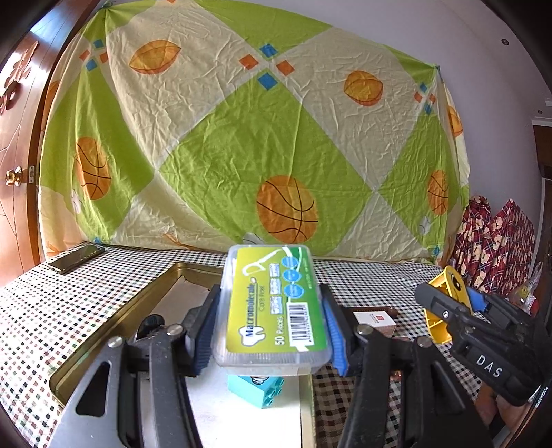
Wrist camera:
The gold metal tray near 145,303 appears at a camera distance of 8.9 inches.
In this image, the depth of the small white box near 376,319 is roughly 10.3 inches.
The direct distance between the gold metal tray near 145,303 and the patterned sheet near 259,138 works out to 15.3 inches.
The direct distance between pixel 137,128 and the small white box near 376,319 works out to 23.9 inches.
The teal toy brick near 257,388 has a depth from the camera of 5.4 inches.
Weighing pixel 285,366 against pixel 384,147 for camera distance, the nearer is pixel 285,366.
